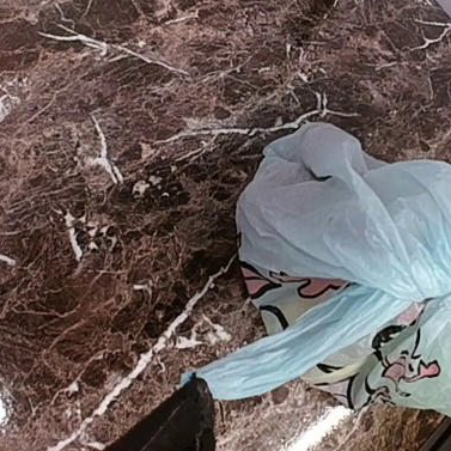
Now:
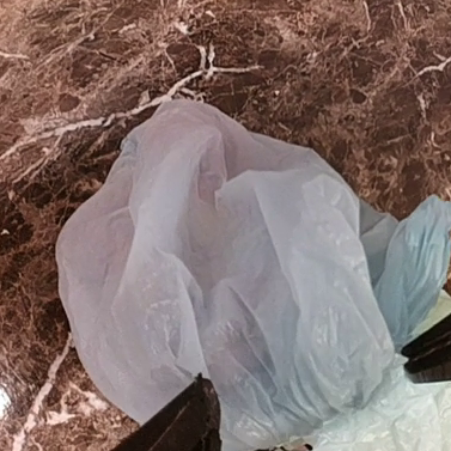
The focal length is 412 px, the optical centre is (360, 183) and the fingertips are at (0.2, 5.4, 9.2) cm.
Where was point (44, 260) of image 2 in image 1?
[197, 220]
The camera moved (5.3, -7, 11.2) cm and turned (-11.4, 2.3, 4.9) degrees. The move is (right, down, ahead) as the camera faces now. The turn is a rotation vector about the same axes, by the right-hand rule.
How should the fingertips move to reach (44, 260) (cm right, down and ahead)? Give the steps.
In image 1: (197, 220)
Lens distortion: too large to triangulate
Depth by eye ≈ 20.4 cm
Right of the camera ≈ -20.0 cm
Down from the camera ≈ 4.9 cm
From the fingertips = (right, down, depth) - fingertips = (-20.0, 4.9, 20.4) - (0.2, 5.4, 9.2) = (-20.2, -0.5, 11.2) cm
Would the fingertips close on that exact spot? no
